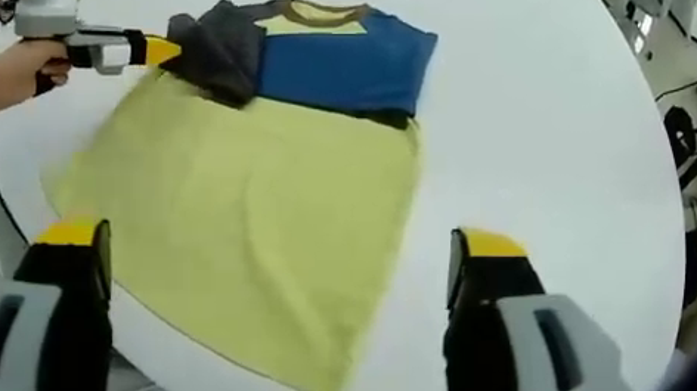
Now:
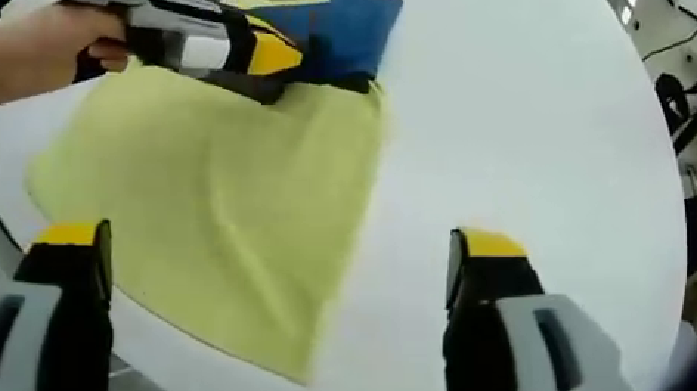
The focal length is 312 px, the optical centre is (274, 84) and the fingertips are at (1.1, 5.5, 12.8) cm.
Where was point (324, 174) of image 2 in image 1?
[361, 206]
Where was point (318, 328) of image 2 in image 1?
[353, 353]
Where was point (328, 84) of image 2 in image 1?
[366, 119]
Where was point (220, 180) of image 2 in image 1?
[255, 204]
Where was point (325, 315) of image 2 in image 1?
[361, 341]
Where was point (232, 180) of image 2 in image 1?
[268, 205]
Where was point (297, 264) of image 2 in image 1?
[332, 292]
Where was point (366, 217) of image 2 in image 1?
[401, 250]
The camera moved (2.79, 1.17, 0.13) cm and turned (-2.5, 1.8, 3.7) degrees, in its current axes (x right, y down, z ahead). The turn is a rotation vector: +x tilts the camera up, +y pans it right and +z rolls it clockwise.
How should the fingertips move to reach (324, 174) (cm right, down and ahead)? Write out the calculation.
Same point in image 1: (361, 206)
Lens distortion: too large to triangulate
Depth ~ 22.1 cm
Right of the camera ~ 3.6 cm
Down from the camera ~ 6.7 cm
Offset = (right, down, depth) - fingertips = (3.6, 6.7, 22.1) - (1.1, 5.5, 12.8) = (2.5, 1.2, 9.3) cm
Is that point where the fingertips would close? no
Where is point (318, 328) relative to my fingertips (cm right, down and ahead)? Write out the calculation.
Same point in image 1: (353, 353)
Lens distortion: too large to triangulate
Depth ~ 14.4 cm
Right of the camera ~ 2.6 cm
Down from the camera ~ 14.7 cm
Offset = (right, down, depth) - fingertips = (2.6, 14.7, 14.4) - (1.1, 5.5, 12.8) = (1.5, 9.2, 1.6) cm
Is that point where the fingertips would close? no
